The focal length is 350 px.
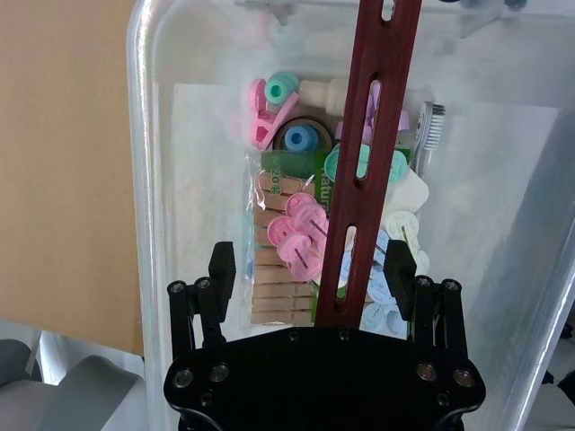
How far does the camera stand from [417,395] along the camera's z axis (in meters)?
0.10

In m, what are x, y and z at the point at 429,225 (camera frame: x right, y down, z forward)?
(0.123, 0.008, 0.302)

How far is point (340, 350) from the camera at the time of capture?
118 millimetres

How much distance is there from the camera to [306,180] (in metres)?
0.28

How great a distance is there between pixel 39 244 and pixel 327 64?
0.38 metres

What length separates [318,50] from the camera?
25.7 centimetres

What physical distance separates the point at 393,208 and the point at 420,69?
0.345 ft

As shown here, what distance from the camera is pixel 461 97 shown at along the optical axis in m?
0.27

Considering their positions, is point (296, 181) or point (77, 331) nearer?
point (296, 181)

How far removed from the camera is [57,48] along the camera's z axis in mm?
328

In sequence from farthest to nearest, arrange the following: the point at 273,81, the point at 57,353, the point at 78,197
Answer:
the point at 57,353
the point at 78,197
the point at 273,81

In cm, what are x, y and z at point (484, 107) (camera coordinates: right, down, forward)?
(15.2, -8.3, 26.6)

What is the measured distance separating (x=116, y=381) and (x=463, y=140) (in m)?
0.50

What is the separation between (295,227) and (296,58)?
126 mm

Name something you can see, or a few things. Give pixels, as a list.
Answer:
- handle [376,108]

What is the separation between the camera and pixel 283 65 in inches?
10.49

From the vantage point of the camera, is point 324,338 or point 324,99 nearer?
point 324,338

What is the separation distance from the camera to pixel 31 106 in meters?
0.35
